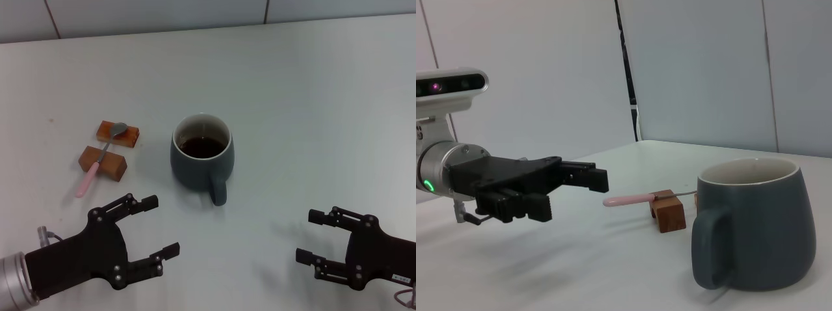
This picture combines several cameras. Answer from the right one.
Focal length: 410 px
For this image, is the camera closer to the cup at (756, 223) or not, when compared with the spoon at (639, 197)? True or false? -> true
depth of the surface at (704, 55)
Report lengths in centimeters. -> 80.4cm
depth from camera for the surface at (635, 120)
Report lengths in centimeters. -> 106.0cm
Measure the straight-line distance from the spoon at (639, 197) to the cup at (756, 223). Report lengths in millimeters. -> 192mm
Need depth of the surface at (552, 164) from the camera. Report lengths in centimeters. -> 39.4cm
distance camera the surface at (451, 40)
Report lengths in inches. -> 31.3in
